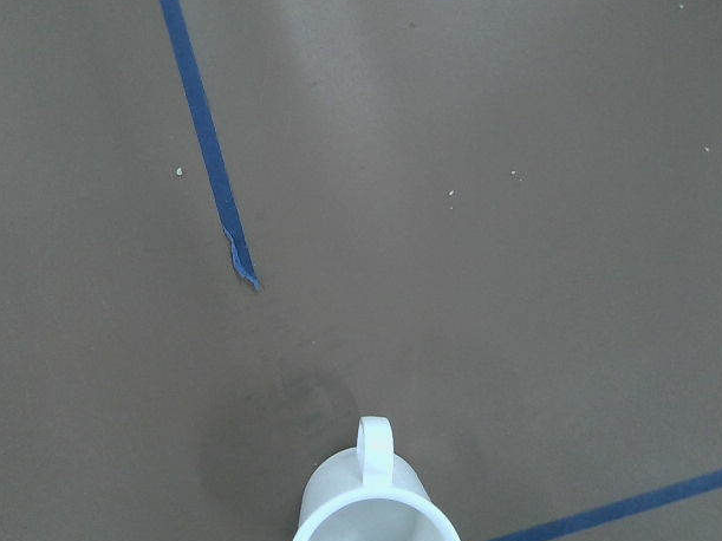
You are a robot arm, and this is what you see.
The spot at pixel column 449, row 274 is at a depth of 0.292 metres.
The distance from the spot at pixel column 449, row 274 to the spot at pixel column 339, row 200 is 0.070 metres.
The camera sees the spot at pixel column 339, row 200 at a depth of 0.287 metres.
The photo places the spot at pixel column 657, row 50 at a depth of 0.299 metres.
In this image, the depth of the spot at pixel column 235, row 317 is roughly 0.285 metres.
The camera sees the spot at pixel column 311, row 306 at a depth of 0.287 metres.
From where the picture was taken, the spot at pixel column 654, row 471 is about 0.304 metres away.
